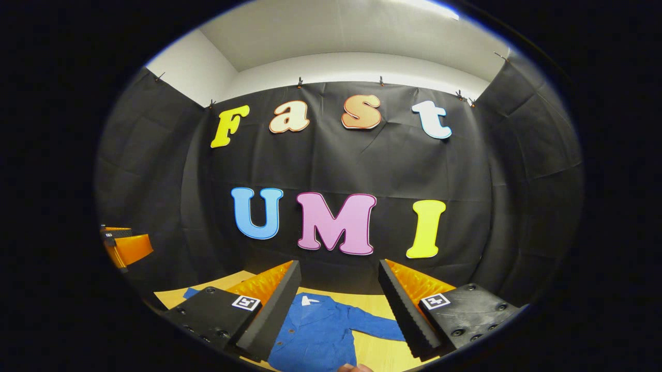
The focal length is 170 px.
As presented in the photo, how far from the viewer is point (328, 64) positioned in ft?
2.717

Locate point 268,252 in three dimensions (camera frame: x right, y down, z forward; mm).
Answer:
(-333, 373, 771)

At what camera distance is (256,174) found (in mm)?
786

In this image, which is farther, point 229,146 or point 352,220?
point 229,146

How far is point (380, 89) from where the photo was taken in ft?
2.415

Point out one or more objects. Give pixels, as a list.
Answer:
- jacket [315, 330]

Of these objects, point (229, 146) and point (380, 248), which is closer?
point (380, 248)

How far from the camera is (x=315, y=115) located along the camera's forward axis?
0.754 meters

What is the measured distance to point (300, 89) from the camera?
80.2 cm

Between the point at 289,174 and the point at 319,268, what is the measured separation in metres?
0.531

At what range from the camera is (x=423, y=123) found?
2.220ft

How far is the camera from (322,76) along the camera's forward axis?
81.8 centimetres

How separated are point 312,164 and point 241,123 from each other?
1.902 ft

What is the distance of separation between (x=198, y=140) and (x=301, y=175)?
0.862m

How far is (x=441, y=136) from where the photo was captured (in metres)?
0.655

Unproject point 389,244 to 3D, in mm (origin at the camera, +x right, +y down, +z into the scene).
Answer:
(250, 269, 659)

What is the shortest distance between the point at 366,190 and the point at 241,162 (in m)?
0.678
